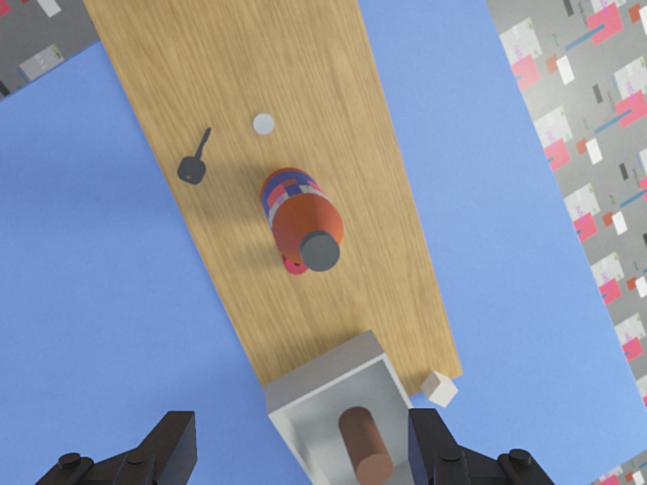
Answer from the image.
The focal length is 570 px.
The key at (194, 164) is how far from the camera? The image puts the key at (194, 164) at a depth of 0.561 metres.
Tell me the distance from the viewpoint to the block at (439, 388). The block at (439, 388) is at a depth of 0.683 metres.
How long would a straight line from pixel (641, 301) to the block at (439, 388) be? Measured in 3D, the distance from pixel (641, 301) to the block at (439, 388) is 1.097 metres.
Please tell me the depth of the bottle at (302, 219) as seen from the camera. The bottle at (302, 219) has a depth from the camera of 0.458 metres.
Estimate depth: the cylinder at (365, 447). In this image, the depth of the cylinder at (365, 447) is roughly 0.630 metres.
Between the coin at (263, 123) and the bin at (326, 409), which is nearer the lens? Between the bin at (326, 409) and the coin at (263, 123), the one closer to the camera is the coin.
